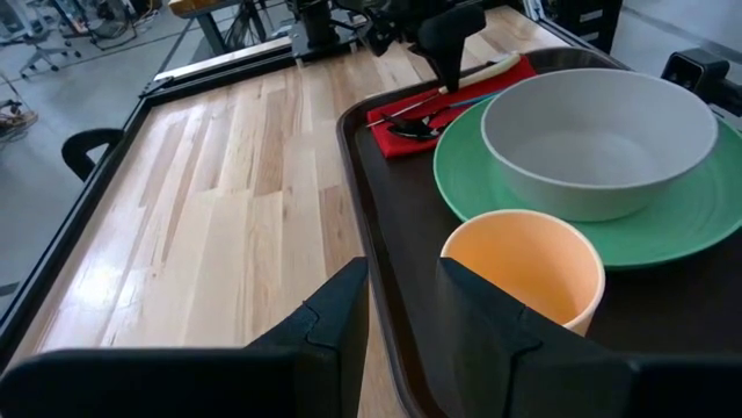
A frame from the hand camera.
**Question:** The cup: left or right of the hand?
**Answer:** Right.

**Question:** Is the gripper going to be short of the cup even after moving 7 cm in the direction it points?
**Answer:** Yes.

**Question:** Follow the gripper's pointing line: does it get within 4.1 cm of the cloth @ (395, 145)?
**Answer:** Yes.

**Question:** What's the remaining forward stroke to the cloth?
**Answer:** ~35.7 cm.

